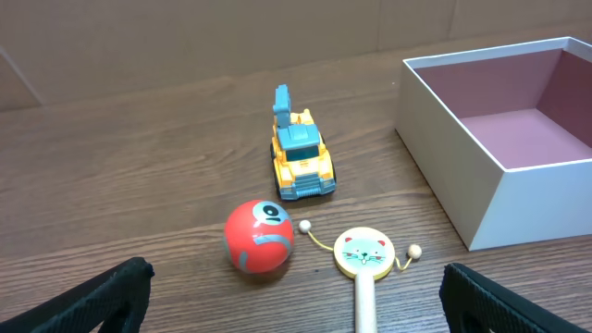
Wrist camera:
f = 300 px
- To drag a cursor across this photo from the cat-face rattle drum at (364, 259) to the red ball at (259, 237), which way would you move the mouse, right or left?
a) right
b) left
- b
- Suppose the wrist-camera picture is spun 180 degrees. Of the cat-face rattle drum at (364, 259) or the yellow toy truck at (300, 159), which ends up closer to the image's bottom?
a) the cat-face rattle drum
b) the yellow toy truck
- b
